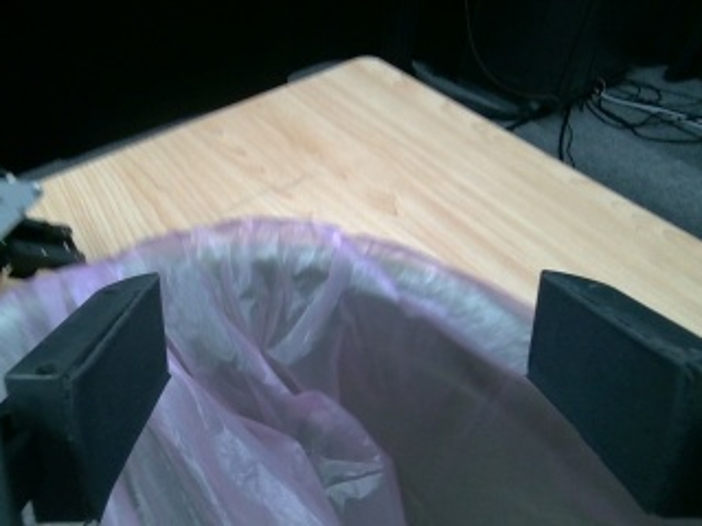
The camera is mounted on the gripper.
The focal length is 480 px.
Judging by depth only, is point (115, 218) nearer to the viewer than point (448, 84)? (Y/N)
Y
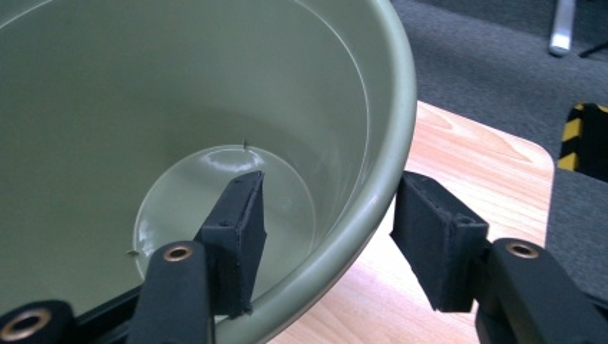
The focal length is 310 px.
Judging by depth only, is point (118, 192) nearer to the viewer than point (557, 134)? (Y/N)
Y
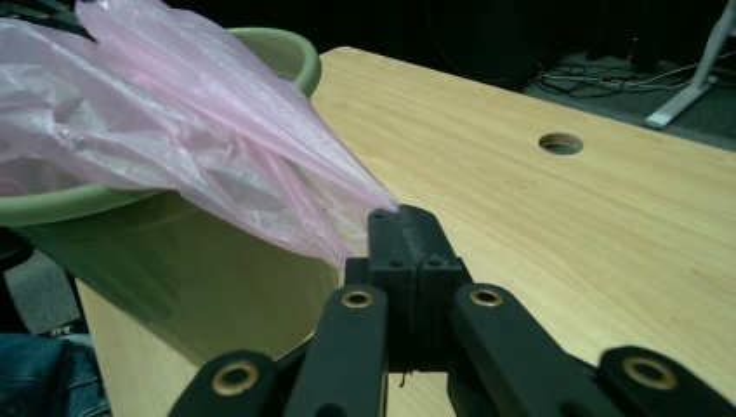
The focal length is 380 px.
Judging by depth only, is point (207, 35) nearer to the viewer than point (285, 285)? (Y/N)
Y
